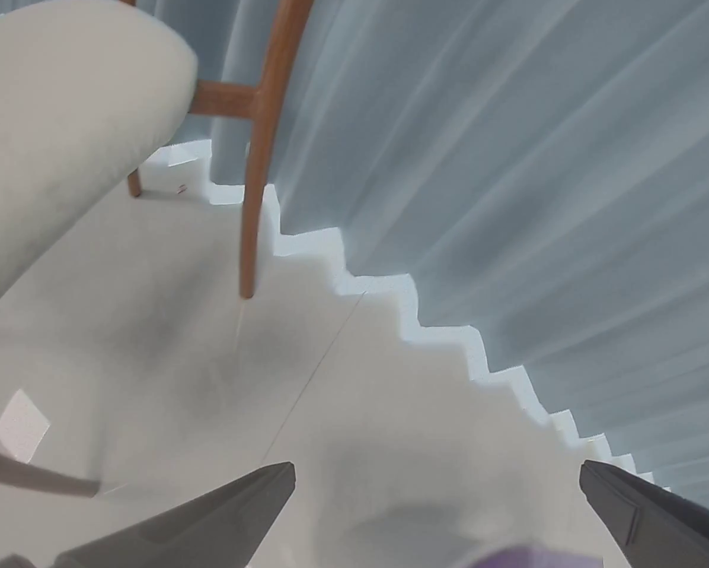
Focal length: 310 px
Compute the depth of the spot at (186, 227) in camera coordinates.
62.9 centimeters.
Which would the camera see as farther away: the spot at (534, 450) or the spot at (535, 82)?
The spot at (534, 450).
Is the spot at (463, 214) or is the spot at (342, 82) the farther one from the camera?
The spot at (463, 214).
